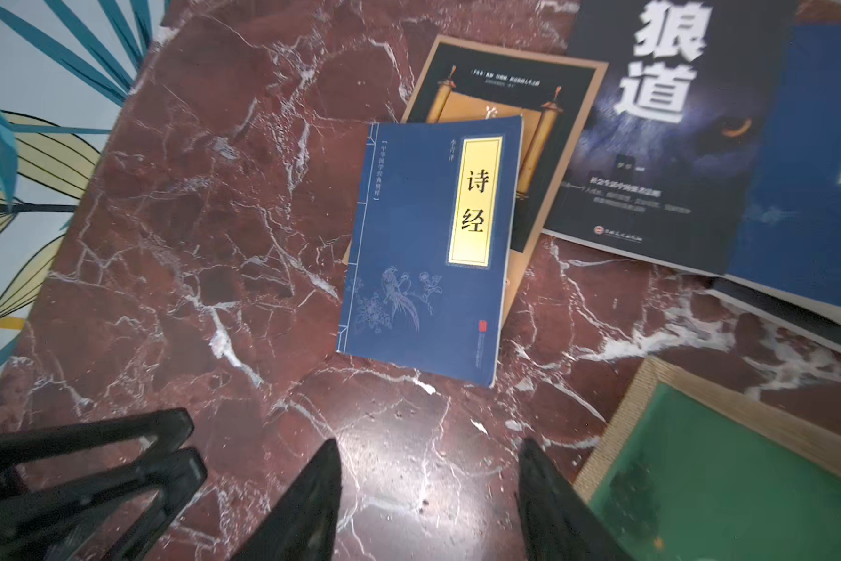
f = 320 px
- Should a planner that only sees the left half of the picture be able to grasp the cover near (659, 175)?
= no
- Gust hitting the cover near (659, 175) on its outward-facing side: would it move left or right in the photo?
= left
